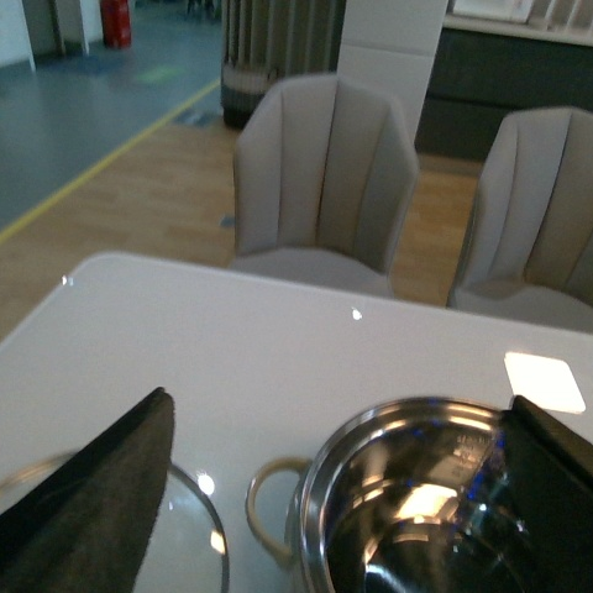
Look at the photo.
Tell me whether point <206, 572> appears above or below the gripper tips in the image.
Point <206, 572> appears below the gripper tips in the image.

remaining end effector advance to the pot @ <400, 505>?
Estimated 7.2 inches.

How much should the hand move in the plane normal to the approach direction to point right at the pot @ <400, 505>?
Move 3.1 inches to the right and 10.7 inches down.

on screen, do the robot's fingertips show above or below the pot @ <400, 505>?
In the picture, the robot's fingertips are above the pot @ <400, 505>.

